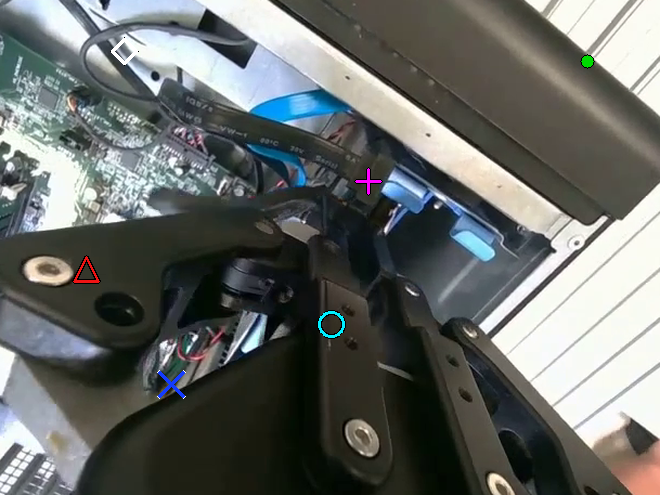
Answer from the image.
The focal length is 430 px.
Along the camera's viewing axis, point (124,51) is twenty-seven centimetres out.
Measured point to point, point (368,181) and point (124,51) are twenty-three centimetres apart.
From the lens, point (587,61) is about twelve centimetres away.
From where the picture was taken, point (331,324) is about nine centimetres away.
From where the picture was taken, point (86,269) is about seven centimetres away.
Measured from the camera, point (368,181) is twelve centimetres away.
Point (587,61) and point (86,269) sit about fourteen centimetres from each other.
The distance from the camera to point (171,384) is thirty centimetres.
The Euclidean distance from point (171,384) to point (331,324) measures twenty-five centimetres.
